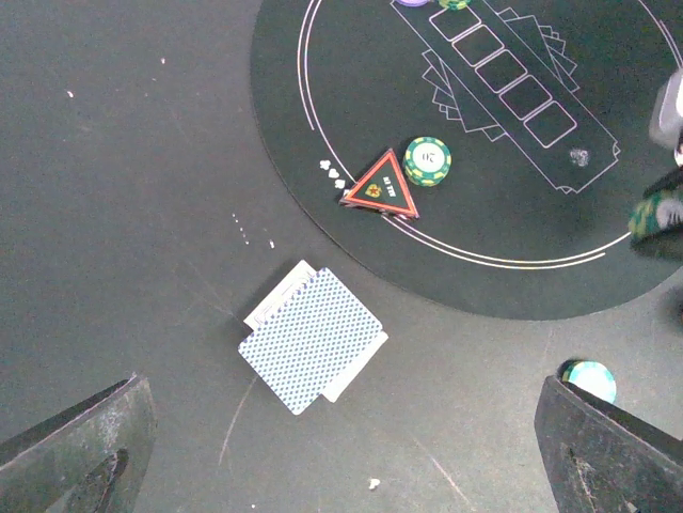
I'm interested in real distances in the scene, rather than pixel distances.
Question: how far apart point <447, 50> and point <174, 43>
Roughly is fine. Answer in a sentence.
Answer: Measured point to point, point <447, 50> and point <174, 43> are 26 cm apart.

Question: Depth reading at point <223, 231>? Roughly is fine. Tell me briefly.
Answer: The distance between the lens and point <223, 231> is 35 cm.

Question: If I'm looking through this camera, how far away is point <447, 50>? Roughly is fine. Answer in a sentence.
Answer: Relative to the camera, point <447, 50> sits at a depth of 41 cm.

Question: I need to know if point <219, 274> is closer than 75 cm to the camera. Return a boolean.
Answer: True

Question: Need depth of point <2, 407> from the camera. Roughly is fine. Tell me briefly.
Answer: The distance from the camera to point <2, 407> is 30 cm.

